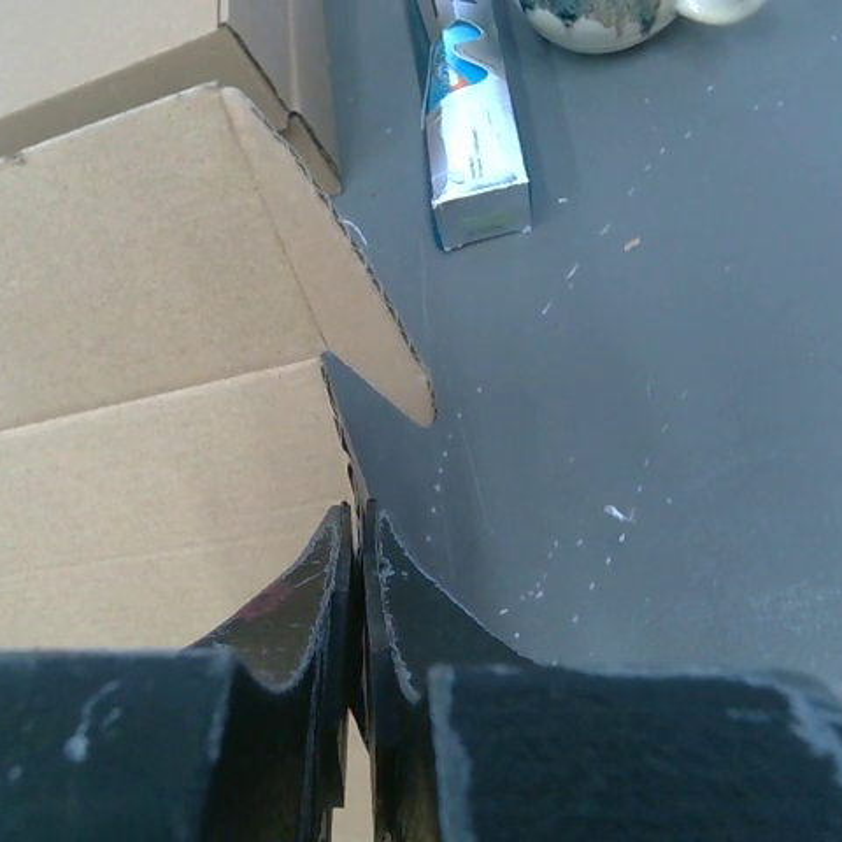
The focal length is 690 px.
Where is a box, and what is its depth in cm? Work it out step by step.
Position in the image: (478, 171)
Endpoints: (423, 126), (515, 116)
Size in the image = sqrt((515 - 423)^2 + (126 - 116)^2) = 93 px
Real size: about 4.6 cm
Depth = focal length * real size / size in the image = 690 * 4.6 / 93 = 34.1 cm
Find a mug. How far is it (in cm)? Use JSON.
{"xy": [611, 34], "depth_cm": 33.6}
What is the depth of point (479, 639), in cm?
8.1
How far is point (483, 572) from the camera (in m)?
0.31
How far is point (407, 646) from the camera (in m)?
0.08
